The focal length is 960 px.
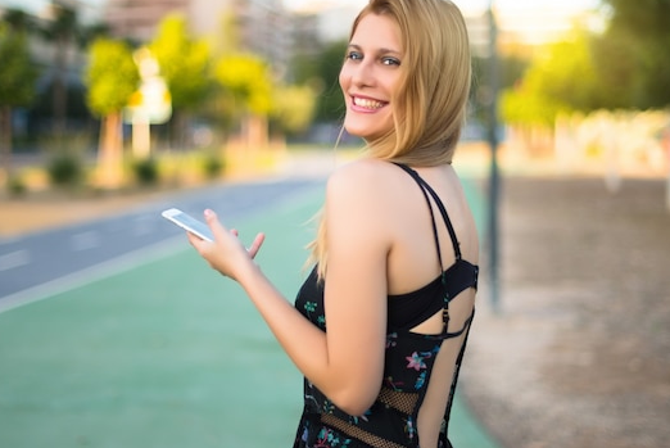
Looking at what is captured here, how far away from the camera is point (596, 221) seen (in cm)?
1927

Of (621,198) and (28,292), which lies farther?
(621,198)

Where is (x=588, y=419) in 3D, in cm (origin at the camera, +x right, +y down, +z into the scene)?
(149, 114, 563)

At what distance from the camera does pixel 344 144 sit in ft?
6.79

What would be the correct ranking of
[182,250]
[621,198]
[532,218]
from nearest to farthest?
[182,250], [532,218], [621,198]

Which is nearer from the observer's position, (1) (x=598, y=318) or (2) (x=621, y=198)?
(1) (x=598, y=318)

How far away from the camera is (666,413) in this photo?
557cm

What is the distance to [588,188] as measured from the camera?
30.6m

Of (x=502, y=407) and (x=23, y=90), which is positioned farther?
(x=23, y=90)

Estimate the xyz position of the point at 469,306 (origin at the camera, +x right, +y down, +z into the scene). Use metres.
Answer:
(0.24, 0.15, 1.70)

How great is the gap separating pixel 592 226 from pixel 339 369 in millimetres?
17409

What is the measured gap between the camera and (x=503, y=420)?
18.9 ft

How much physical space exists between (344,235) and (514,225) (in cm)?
1785

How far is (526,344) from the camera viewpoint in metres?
7.89

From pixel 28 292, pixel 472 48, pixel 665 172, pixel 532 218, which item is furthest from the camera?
pixel 665 172

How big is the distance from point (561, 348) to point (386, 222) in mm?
6462

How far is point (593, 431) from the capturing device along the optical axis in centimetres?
536

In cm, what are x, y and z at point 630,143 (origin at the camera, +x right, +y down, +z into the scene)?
(1467, -401, 4746)

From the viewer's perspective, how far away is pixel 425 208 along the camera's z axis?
5.13ft

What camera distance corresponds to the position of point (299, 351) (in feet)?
5.14

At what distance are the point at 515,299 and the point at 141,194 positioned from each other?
60.2ft

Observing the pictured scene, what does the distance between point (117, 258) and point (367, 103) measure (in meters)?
12.4

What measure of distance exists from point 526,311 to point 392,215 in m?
8.15
